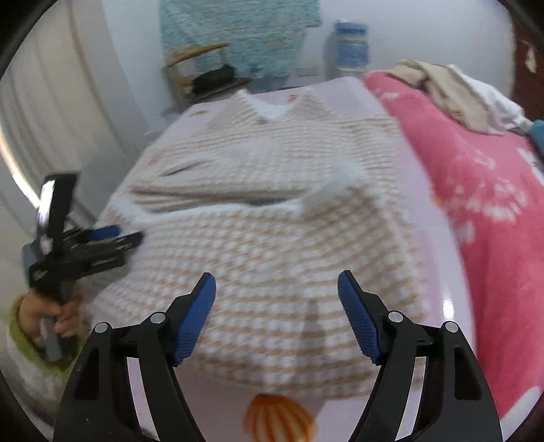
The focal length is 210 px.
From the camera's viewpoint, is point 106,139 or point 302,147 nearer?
point 302,147

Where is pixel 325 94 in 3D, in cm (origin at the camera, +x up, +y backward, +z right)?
(33.0, -45.2, 12.4)

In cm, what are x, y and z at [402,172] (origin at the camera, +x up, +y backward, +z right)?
(6.7, -23.0, 16.1)

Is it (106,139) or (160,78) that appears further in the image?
(160,78)

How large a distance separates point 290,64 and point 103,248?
1783mm

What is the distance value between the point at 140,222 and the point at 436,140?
1.496ft

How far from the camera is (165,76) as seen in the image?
131.1 cm

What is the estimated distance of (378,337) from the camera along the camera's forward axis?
0.063 m

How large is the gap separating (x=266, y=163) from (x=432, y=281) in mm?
225

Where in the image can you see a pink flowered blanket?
(486, 190)

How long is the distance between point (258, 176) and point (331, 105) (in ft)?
1.006

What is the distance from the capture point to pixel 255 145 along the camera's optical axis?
0.917 feet

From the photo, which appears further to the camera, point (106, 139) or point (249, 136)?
point (106, 139)

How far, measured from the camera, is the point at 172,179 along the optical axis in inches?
10.70

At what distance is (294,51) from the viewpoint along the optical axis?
1.251 m

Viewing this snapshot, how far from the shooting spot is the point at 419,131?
0.273 meters

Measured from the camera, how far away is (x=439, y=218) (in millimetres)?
195

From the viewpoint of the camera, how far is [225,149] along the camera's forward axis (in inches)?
11.37
